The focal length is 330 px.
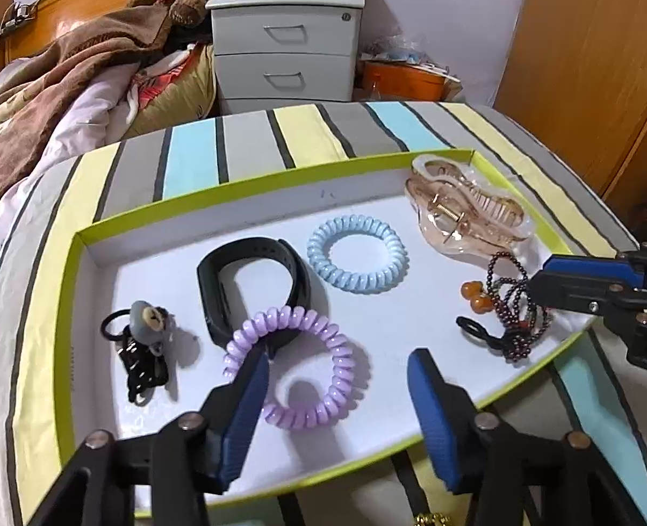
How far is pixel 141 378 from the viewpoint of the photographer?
129 millimetres

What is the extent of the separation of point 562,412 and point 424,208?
15.0cm

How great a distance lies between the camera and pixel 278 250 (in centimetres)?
17.6

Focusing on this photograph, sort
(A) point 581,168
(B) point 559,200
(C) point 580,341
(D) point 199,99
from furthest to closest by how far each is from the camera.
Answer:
(D) point 199,99
(A) point 581,168
(B) point 559,200
(C) point 580,341

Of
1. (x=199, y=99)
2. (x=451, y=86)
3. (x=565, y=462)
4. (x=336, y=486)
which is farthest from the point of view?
(x=451, y=86)

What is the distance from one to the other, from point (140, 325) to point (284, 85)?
86.8 centimetres

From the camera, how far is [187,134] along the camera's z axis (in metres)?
0.28

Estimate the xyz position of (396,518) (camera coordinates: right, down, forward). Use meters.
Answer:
(0.030, 0.108, 0.106)

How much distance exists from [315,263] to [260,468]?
0.11 m

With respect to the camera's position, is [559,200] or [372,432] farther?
[559,200]

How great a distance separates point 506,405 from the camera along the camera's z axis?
0.14 meters

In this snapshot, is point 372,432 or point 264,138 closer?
point 372,432

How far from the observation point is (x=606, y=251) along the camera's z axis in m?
0.21

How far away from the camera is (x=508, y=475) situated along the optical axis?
51 mm

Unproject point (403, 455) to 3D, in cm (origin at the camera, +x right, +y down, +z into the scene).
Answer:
(3.5, 8.5, 12.5)

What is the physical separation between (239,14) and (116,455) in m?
0.92

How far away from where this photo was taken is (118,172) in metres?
0.24

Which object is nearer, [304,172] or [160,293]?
[160,293]

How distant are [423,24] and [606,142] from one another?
0.84 m

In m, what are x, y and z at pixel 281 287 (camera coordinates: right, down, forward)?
(-0.022, 0.013, 0.175)

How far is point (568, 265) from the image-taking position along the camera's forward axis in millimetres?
138

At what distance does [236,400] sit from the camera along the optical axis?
0.283ft

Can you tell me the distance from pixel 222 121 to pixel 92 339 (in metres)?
0.24
